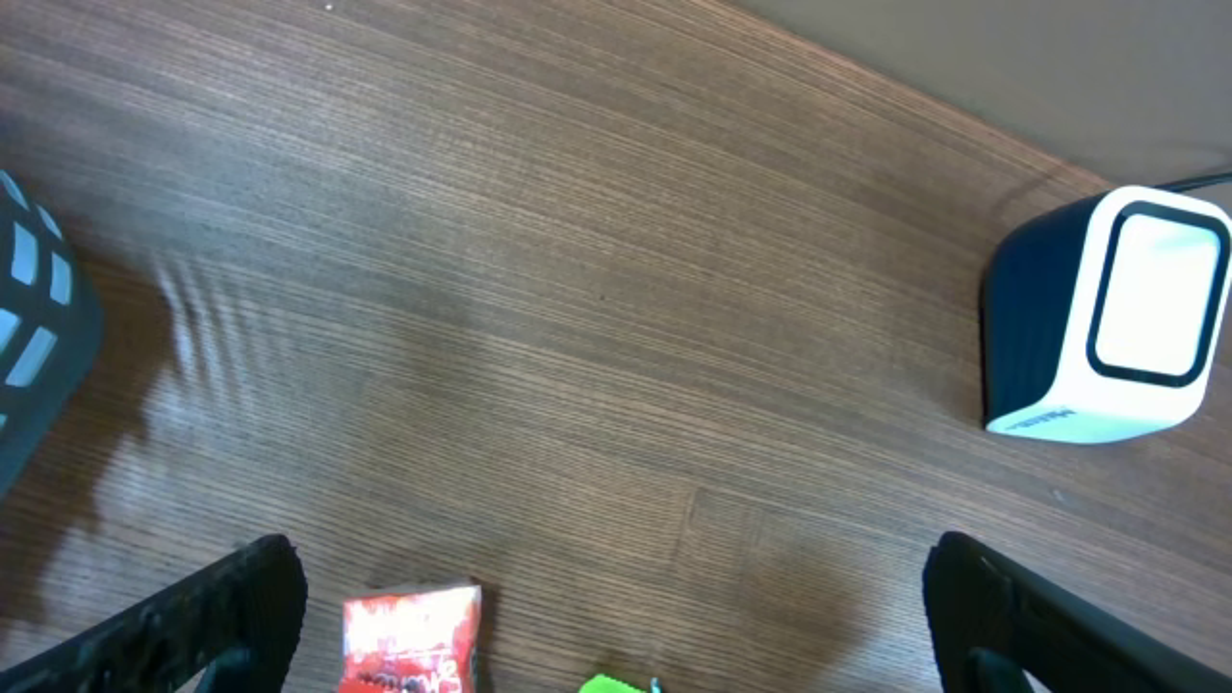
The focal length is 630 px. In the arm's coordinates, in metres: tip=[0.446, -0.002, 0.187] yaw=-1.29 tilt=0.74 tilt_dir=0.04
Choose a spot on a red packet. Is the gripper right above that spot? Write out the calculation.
Red packet: pixel (409, 628)
Where the gripper would land: (517, 529)
Offset right in the picture ≈ -0.042 m
Offset up in the picture ≈ -0.036 m
Picture right, in the arm's axes = (cos(yaw), sin(yaw)) = (cos(-1.29), sin(-1.29)) = (0.277, -0.961)
Picture up, in the arm's axes = (-sin(yaw), cos(yaw)) = (0.961, 0.277)
Move = offset right × picture right + offset up × picture up = -0.042 × (0.277, -0.961) + (-0.036) × (0.961, 0.277) = (-0.046, 0.030) m
New position = tip + move = (0.446, -0.002) + (-0.046, 0.030) = (0.400, 0.028) m
Length of the move = √((-0.046)² + 0.030²) = 0.055 m
Lined up (within 0.02 m)? 0.055 ≥ 0.02, so no
